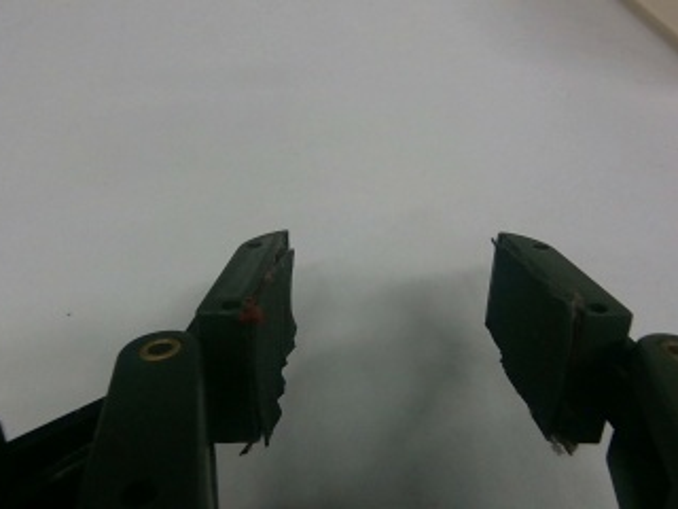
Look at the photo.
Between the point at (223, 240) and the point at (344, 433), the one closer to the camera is the point at (344, 433).
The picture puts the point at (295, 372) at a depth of 4.6 inches.
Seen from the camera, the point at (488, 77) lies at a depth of 7.1 inches.
